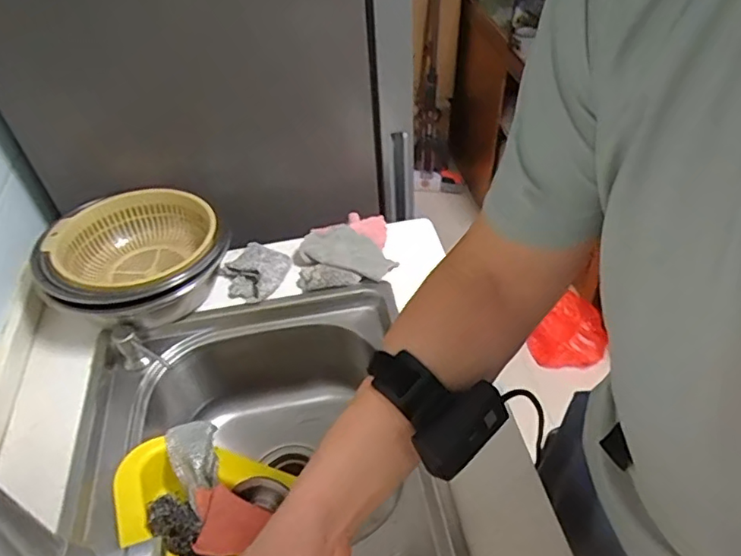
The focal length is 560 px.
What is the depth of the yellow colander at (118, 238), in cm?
76.7
